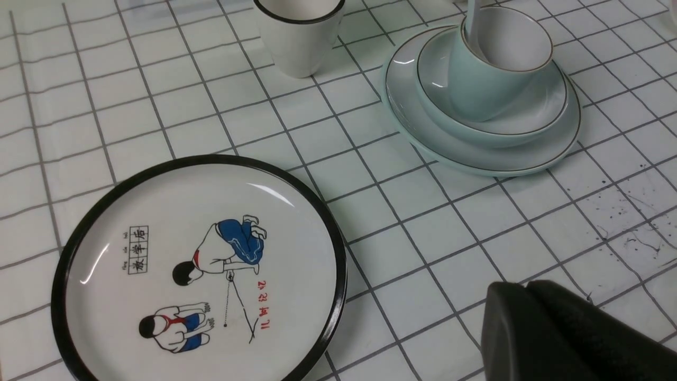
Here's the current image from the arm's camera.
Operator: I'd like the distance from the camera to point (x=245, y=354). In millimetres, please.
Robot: 306 mm
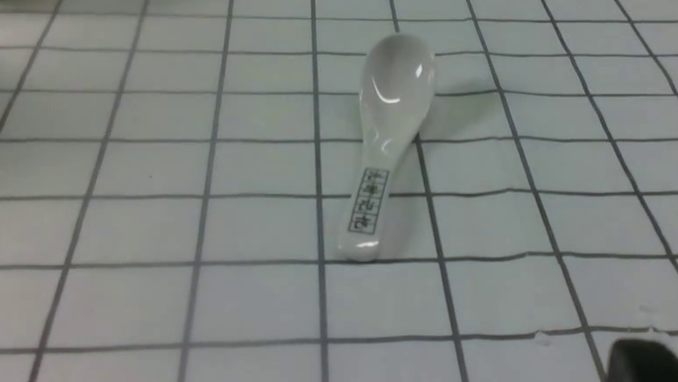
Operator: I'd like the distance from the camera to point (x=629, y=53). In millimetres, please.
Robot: 452 mm
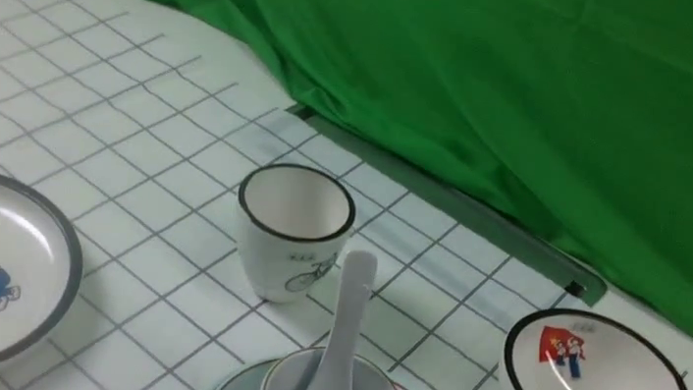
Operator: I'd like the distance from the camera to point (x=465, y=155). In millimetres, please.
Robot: 748 mm
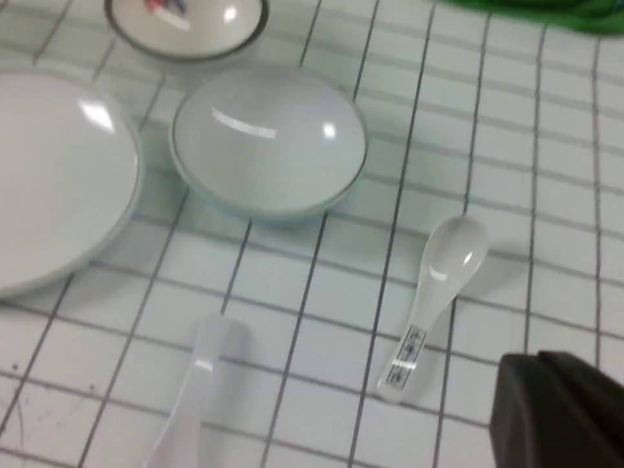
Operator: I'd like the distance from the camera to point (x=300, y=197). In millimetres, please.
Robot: 414 mm
